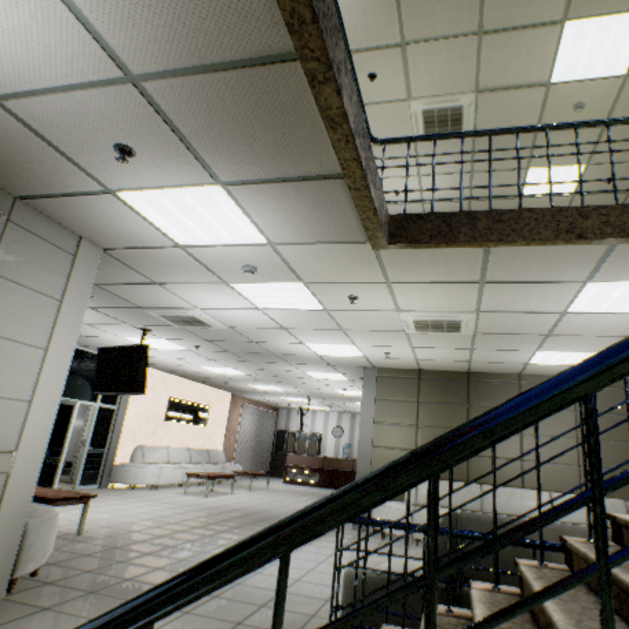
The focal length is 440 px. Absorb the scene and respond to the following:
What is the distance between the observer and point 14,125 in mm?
3022

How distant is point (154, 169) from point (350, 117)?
1.62 meters

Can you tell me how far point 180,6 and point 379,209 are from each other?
1874mm

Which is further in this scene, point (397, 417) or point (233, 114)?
point (397, 417)

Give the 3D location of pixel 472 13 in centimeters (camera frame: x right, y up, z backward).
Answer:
(199, 377, -534)

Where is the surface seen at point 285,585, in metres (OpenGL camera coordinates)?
(-0.05, -0.54, -0.88)

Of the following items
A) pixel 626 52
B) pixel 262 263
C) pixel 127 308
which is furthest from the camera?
pixel 127 308

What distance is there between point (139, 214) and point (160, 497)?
29.5 ft

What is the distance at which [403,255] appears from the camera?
13.7 ft

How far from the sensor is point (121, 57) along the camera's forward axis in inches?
92.2

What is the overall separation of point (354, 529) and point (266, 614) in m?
5.17

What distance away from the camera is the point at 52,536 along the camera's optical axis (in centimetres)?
454

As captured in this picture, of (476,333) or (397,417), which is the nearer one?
(476,333)

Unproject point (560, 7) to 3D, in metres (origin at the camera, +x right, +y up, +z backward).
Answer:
(3.00, 3.73, -5.11)

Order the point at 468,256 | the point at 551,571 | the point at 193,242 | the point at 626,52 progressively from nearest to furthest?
the point at 551,571, the point at 468,256, the point at 193,242, the point at 626,52

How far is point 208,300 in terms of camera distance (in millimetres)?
6298

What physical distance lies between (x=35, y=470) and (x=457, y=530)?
375 cm

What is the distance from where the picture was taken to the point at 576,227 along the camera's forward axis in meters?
3.37

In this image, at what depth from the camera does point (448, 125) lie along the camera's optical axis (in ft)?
23.4

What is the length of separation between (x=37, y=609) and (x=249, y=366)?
7696mm

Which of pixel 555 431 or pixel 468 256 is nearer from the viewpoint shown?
pixel 468 256

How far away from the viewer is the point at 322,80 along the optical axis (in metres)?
2.19

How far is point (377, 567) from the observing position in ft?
11.3
